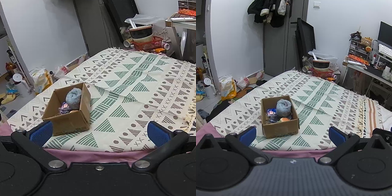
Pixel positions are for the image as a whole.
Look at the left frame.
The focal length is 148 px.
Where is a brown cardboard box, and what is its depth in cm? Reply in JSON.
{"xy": [69, 124], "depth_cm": 50.2}
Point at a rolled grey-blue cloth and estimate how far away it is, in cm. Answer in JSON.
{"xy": [73, 98], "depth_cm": 57.1}
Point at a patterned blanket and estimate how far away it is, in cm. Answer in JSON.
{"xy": [144, 82], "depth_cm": 66.2}
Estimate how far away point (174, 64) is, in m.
0.720
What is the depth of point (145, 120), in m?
0.500
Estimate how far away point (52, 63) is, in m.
1.796
